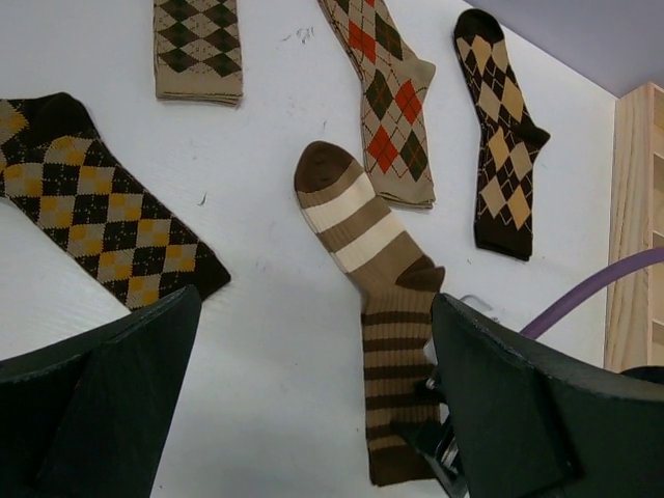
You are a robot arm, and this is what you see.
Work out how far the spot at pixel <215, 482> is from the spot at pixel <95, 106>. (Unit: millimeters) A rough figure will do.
322 mm
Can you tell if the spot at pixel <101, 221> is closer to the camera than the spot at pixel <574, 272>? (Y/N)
Y
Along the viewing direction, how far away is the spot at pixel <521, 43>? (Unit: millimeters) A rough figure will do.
539 mm
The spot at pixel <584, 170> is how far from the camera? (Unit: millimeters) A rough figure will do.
529 mm
